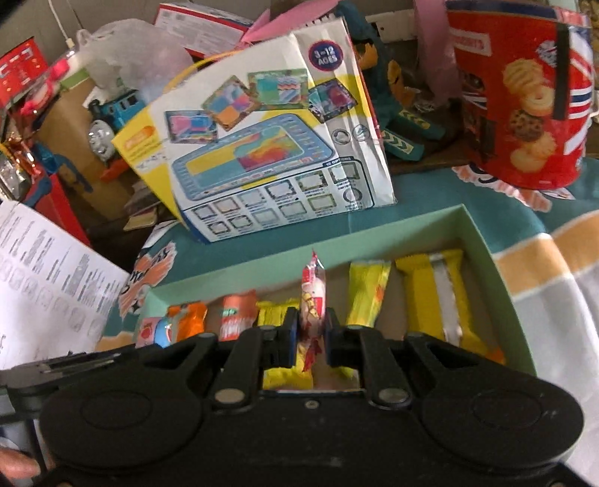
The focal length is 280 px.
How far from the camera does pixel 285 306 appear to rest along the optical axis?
0.270m

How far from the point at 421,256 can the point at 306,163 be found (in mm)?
160

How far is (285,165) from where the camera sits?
30.6 centimetres

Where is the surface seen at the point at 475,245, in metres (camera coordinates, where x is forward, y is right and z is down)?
(0.210, 0.142, -0.001)

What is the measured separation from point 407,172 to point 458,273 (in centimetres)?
18.9

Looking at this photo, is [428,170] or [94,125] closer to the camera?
[428,170]

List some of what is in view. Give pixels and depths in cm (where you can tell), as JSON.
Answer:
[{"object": "printed white sheet", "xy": [49, 277]}, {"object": "red biscuit tin", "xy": [520, 97], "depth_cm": 18.9}]

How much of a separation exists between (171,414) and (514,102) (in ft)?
1.105

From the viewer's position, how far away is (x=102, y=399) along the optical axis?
0.043m

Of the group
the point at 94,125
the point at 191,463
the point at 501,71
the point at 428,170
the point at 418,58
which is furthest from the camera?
the point at 418,58

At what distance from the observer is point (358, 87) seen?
0.222m

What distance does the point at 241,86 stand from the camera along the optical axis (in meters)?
0.231

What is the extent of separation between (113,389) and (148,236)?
646 mm

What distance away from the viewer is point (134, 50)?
384 millimetres

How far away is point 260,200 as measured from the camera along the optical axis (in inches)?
13.91

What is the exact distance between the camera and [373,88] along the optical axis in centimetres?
42.4

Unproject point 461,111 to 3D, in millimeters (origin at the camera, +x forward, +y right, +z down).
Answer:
(396, 264, -237)

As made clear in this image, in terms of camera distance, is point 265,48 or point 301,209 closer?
point 265,48
